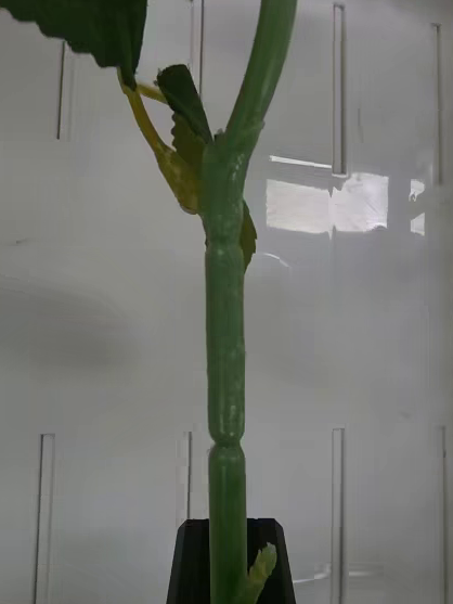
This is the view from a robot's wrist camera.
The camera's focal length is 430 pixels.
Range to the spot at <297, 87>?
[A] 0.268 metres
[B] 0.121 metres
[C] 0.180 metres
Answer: C
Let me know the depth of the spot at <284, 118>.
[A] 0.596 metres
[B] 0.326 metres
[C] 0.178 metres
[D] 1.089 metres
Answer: C
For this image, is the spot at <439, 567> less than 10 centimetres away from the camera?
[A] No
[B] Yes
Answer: A
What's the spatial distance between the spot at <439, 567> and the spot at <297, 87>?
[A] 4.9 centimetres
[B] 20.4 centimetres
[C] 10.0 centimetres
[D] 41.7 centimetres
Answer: B
